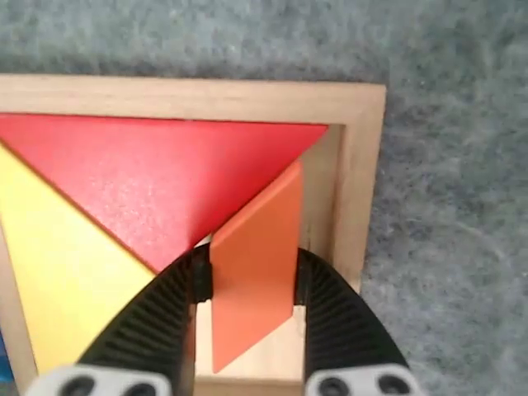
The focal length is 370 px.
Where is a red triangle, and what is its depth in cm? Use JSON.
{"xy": [148, 173], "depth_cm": 11.4}
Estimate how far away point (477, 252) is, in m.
0.125
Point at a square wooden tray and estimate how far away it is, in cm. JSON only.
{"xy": [363, 164], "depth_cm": 10.7}
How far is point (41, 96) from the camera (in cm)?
10.6
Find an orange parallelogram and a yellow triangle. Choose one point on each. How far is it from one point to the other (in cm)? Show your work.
Orange parallelogram: at (254, 268), depth ≈ 11.4 cm
Yellow triangle: at (58, 271), depth ≈ 12.8 cm
Offset across the image ≈ 6.7 cm
Depth offset = 12.8 - 11.4 = 1.4 cm
Straight-line distance = √(offset across the image² + depth offset²) = √(6.7² + 1.4²) = 6.8 cm
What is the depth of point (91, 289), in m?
0.130
